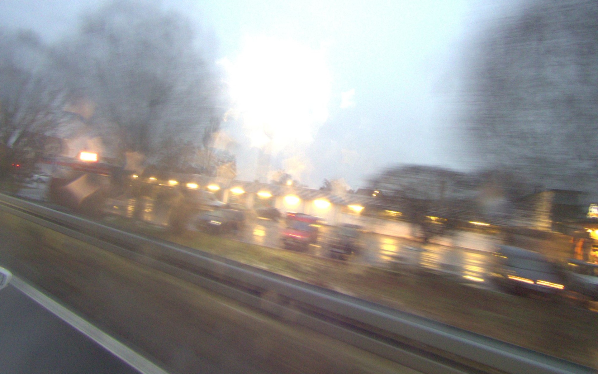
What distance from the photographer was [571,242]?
14.6ft

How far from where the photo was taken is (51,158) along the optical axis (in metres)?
17.0

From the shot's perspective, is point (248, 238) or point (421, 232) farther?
point (248, 238)

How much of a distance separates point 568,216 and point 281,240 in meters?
13.2

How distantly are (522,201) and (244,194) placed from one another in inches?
1878

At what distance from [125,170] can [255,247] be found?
789 centimetres

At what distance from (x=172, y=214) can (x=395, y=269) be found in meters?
12.3

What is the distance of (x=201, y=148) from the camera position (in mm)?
10213

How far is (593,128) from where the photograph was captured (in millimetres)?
3177

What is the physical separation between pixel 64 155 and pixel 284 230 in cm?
1323

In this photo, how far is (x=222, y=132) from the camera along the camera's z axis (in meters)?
10.7

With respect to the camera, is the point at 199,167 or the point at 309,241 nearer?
the point at 199,167

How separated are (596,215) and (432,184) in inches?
371

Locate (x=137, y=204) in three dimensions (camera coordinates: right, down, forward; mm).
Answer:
(-5211, 272, 9809)

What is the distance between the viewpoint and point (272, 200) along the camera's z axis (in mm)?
48302

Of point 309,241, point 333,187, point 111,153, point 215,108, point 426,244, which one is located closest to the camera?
point 111,153

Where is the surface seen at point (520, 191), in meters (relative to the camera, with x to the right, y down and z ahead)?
(3.40, -0.06, 4.75)

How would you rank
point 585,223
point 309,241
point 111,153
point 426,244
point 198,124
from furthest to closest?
point 309,241, point 426,244, point 198,124, point 111,153, point 585,223

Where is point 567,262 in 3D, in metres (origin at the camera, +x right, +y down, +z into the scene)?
(3.63, 0.88, 4.19)

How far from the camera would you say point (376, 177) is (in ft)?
48.5

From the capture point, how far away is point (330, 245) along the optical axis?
51.5 feet

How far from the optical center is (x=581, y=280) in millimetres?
4272

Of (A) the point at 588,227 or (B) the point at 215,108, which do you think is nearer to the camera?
(A) the point at 588,227
